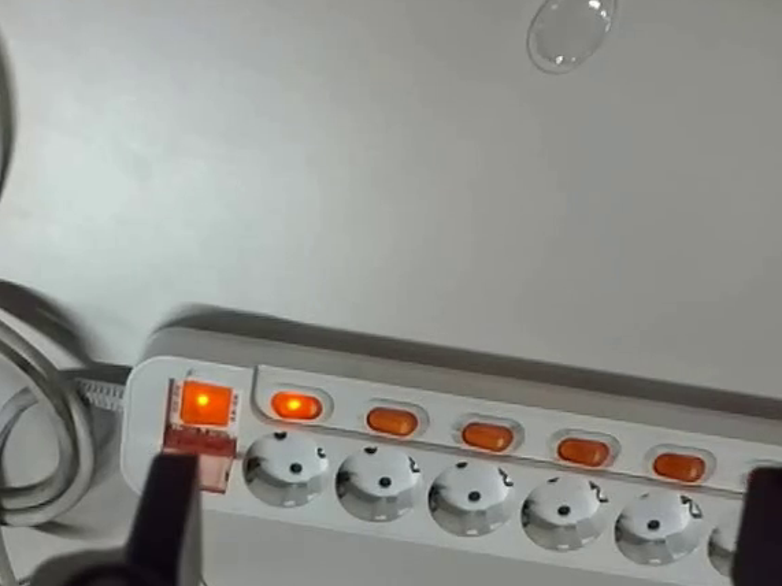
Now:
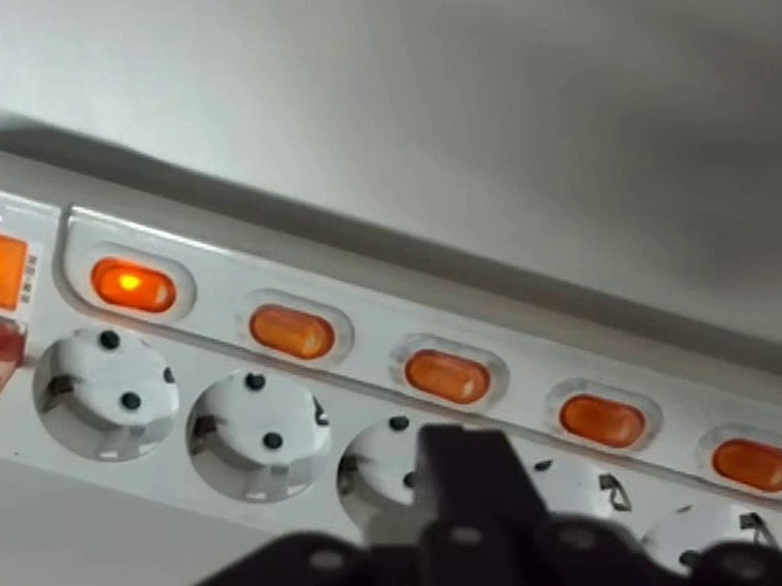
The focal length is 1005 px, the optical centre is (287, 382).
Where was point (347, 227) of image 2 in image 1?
[415, 347]
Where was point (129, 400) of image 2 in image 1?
[295, 467]
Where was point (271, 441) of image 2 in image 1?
[384, 482]
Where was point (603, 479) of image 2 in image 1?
[590, 484]
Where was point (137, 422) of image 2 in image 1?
[301, 480]
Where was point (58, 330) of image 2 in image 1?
[255, 436]
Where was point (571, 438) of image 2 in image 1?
[566, 463]
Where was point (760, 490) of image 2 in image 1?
[685, 481]
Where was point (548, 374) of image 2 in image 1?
[547, 428]
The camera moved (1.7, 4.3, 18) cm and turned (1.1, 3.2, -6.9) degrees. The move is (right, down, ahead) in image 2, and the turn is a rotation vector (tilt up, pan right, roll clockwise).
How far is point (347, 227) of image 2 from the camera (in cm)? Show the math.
Same point in image 1: (415, 347)
Lens distortion: small
Corrected for the turn = (415, 347) rotated by (-1.1, -3.2, 6.9) degrees = (360, 379)
Disparity in y = 379 - 227 = 152 px
Pixels from centre = 379 - 382 = -3 px
Depth = (focal length * move down - pixels from centre * move ahead) / disparity = (1005 * 4.3 - (-3) * 18) / 152 = (4321.5 - (-54)) / 152 = 4375.5 / 152 = 28.8 cm
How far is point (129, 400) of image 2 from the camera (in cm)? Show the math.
Same point in image 1: (295, 467)
Lens distortion: small
Corrected for the turn = (295, 467) rotated by (-1.1, -3.2, 6.9) degrees = (227, 484)
Disparity in x = 227 - 129 = 98 px
Pixels from centre = 227 - 287 = -60 px
Depth = (focal length * move right - pixels from centre * move ahead) / disparity = (1005 * 1.7 - (-60) * 18) / 98 = (1708.5 - (-1080)) / 98 = 2788.5 / 98 = 28.5 cm
